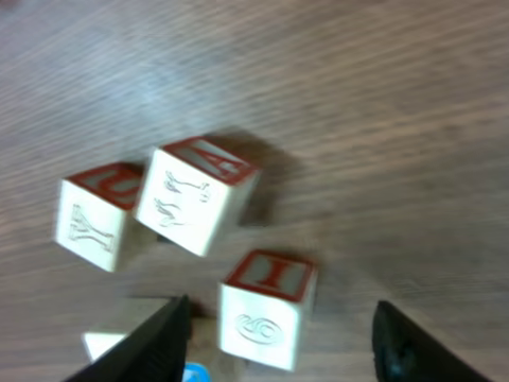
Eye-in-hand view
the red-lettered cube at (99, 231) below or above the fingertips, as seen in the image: above
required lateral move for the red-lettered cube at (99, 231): left
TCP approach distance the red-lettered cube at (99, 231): 0.041 m
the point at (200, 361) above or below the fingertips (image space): below
